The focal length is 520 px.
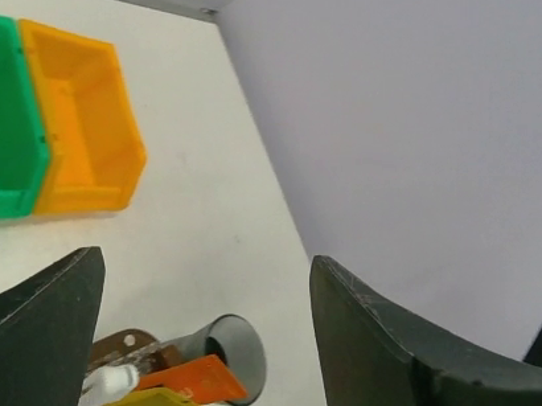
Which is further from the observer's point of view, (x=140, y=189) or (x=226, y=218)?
(x=226, y=218)

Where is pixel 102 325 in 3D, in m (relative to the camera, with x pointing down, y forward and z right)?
(0.127, 0.523, -0.174)

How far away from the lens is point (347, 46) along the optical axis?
88.0 cm

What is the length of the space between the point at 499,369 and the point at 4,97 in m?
0.493

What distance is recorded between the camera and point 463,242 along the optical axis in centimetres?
83.6

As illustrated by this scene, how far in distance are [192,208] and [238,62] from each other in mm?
382

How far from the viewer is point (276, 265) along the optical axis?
836 mm

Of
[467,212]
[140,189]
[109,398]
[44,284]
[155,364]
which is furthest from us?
[467,212]

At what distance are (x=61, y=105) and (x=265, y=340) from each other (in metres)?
0.421

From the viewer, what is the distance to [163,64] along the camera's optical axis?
77.0cm

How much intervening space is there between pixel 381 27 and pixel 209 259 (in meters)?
0.466

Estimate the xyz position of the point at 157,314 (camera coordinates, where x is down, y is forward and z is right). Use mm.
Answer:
(128, 593, -131)

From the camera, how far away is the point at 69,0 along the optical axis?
65.0 centimetres

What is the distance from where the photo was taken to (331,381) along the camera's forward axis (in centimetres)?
12.1

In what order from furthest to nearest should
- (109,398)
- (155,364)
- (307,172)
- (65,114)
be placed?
(307,172)
(65,114)
(155,364)
(109,398)

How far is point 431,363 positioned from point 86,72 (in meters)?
0.572

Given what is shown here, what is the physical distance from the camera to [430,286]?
86.7 centimetres

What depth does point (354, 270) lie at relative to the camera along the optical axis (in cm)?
92.2

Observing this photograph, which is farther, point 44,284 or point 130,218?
point 130,218

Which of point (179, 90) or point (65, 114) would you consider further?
point (179, 90)

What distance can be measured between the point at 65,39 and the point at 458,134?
58.4cm

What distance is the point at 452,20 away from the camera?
31.52 inches

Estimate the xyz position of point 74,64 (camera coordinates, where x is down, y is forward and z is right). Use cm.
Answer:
(-15.4, 55.8, -21.8)
